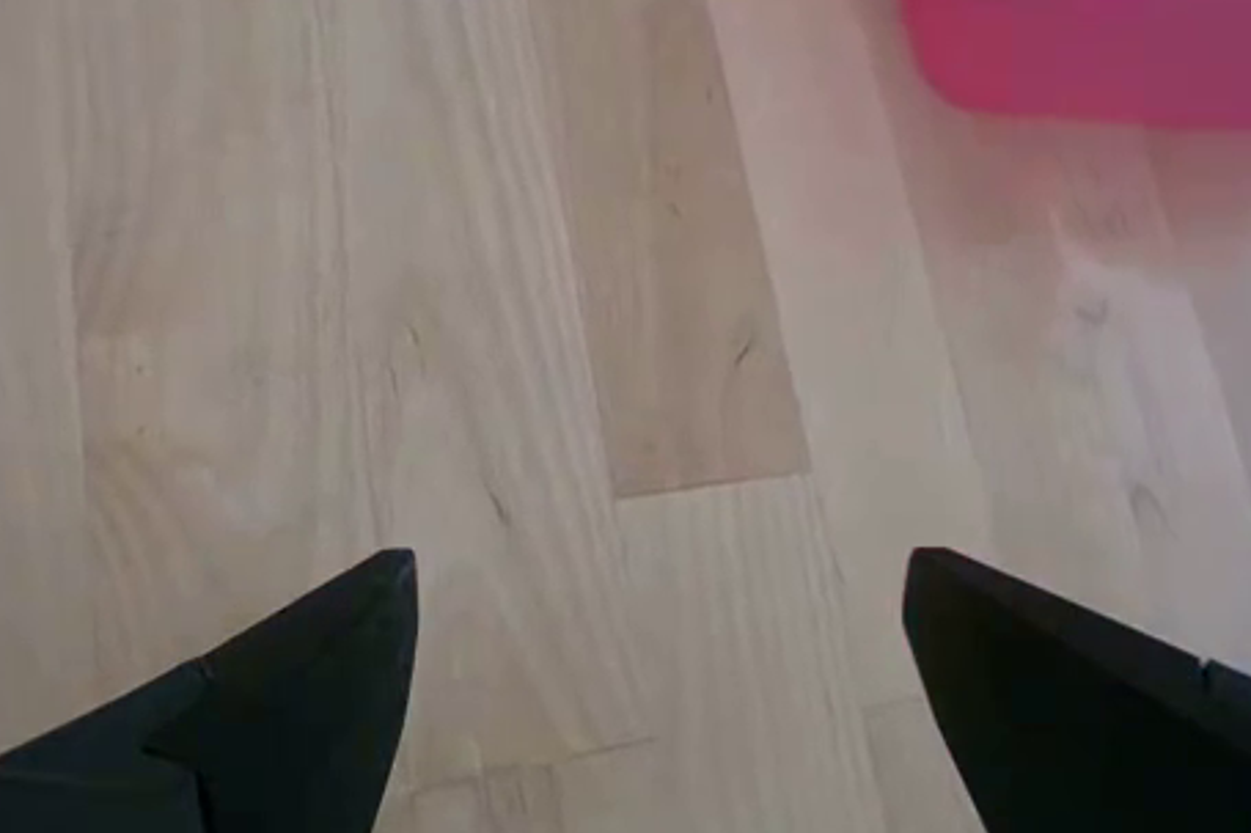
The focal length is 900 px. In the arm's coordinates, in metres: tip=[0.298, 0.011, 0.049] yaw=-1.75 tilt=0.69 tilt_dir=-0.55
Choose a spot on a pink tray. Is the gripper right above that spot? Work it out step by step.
Pink tray: at (1172, 28)
Going straight down, the gripper lands at: (543, 615)
Offset right in the image ≈ 0.131 m
Offset up in the image ≈ 0.127 m
Image right, in the arm's axes = (cos(yaw), sin(yaw)) = (cos(-1.75), sin(-1.75)) = (-0.178, -0.984)
Image up, in the arm's axes = (-sin(yaw), cos(yaw)) = (0.984, -0.178)
Move = offset right × image right + offset up × image up = 0.131 × (-0.178, -0.984) + 0.127 × (0.984, -0.178) = (0.102, -0.152) m
Target = tip + move = (0.298, 0.011) + (0.102, -0.152) = (0.400, -0.141) m
Distance to move = √(0.102² + (-0.152)²) = 0.183 m
Lined up (within 0.02 m)? 0.183 ≥ 0.02, so no
